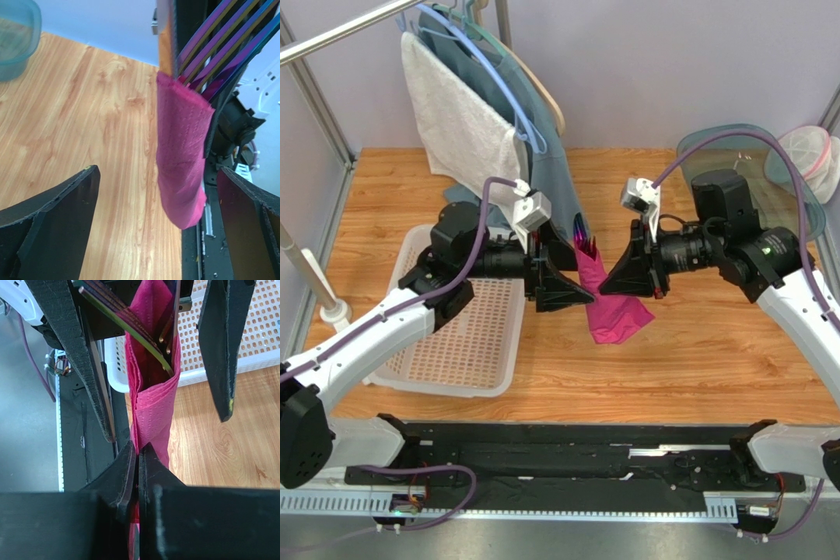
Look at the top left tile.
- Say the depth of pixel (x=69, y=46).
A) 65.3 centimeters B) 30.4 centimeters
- A)
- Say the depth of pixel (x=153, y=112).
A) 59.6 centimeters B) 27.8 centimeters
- A)
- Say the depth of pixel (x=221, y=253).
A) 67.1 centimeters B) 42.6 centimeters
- B)
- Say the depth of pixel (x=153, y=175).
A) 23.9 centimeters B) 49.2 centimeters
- B)
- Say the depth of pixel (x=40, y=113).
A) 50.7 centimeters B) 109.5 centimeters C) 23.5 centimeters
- A)
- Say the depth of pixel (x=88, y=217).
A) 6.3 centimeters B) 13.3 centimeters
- B)
